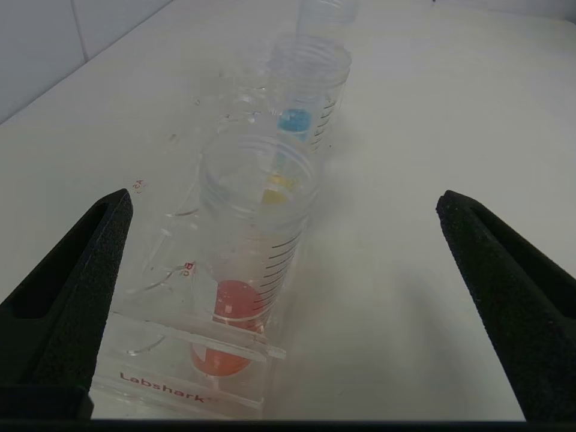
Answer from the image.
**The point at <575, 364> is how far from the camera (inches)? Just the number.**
2.8

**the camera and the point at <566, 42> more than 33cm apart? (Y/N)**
Y

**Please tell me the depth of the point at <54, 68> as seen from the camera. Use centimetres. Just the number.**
35.2

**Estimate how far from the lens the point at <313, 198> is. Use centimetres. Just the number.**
27.1

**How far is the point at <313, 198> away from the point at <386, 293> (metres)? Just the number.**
0.080

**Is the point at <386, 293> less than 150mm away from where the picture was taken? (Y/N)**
N

